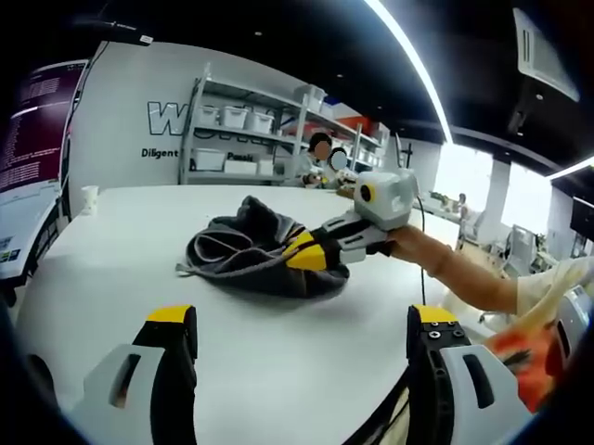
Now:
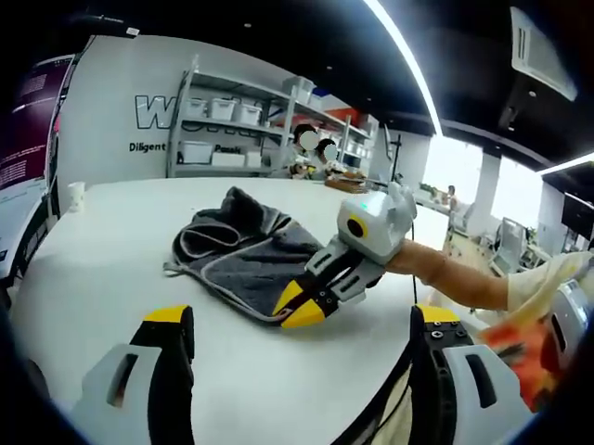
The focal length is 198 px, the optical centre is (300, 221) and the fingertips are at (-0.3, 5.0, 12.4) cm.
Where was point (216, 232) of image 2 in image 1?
[230, 239]
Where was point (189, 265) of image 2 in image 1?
[201, 268]
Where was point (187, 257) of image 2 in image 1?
[200, 260]
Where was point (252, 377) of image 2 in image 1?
[259, 377]
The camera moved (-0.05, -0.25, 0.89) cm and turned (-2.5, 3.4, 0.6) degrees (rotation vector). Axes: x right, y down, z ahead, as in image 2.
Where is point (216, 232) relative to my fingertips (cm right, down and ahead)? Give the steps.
In image 1: (230, 239)
Lens distortion: small
Corrected for the turn = (230, 239) rotated by (2.5, -3.4, -0.6) degrees = (217, 231)
Shift in x = 217 - 216 = 1 px, too small to triangulate
Depth: about 32.8 cm
Right of the camera: about -15.0 cm
Down from the camera: about 1.8 cm
Offset = (right, down, depth) - fingertips = (-15.0, 1.8, 32.8) - (-0.3, 5.0, 12.4) = (-14.7, -3.2, 20.4) cm
Between the fingers? no
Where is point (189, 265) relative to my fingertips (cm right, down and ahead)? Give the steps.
In image 1: (201, 268)
Lens distortion: too large to triangulate
Depth: about 26.7 cm
Right of the camera: about -17.3 cm
Down from the camera: about 6.8 cm
Offset = (right, down, depth) - fingertips = (-17.3, 6.8, 26.7) - (-0.3, 5.0, 12.4) = (-17.0, 1.8, 14.3) cm
Between the fingers? no
